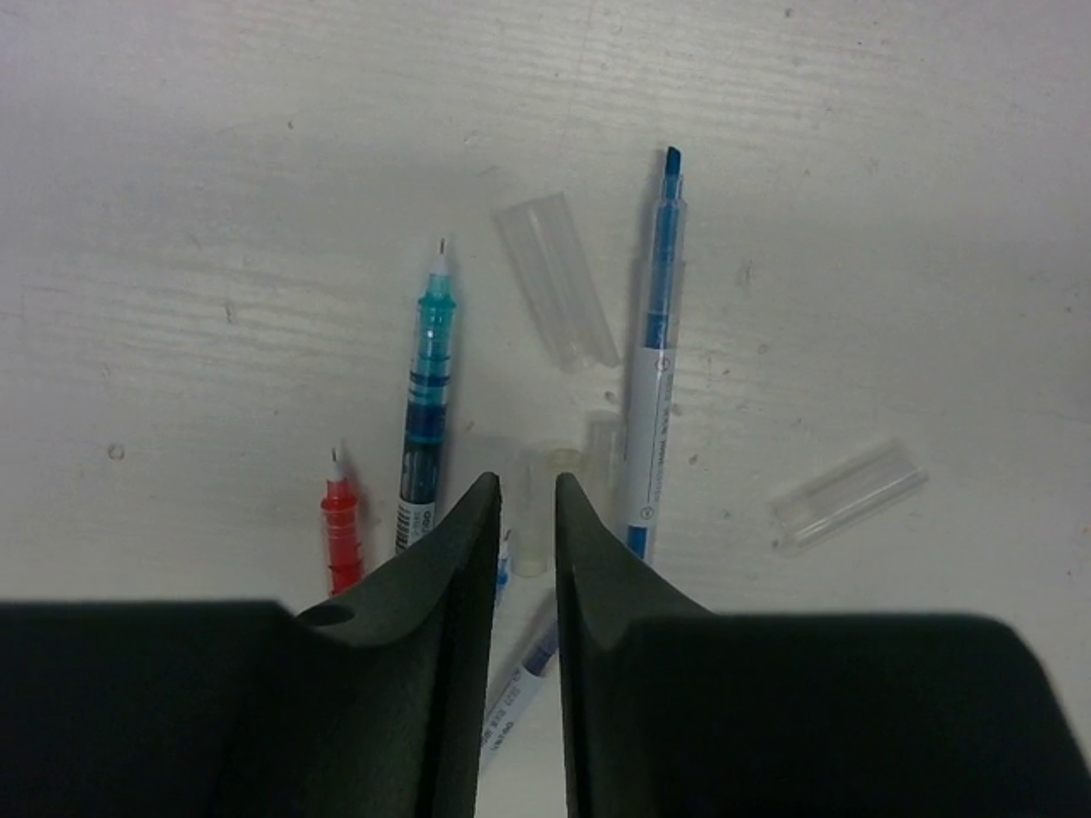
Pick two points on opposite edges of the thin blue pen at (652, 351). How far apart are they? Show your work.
Real span ≈ 1.0 cm
Edge pixels: (634, 350), (675, 354)
Span in pixels = √((675 − 634)² + (354 − 350)²) = 41 px
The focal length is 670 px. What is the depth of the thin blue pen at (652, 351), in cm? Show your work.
Distance = focal length × real span / span in pixels = 670 × 1.0 / 41 = 16.3 cm
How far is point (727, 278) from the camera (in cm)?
16.2
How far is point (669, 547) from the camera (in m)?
0.187
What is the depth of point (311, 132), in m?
0.143
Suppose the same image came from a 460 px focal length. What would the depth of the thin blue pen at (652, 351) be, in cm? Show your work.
Distance = focal length × real span / span in pixels = 460 × 1.0 / 41 = 11.2 cm
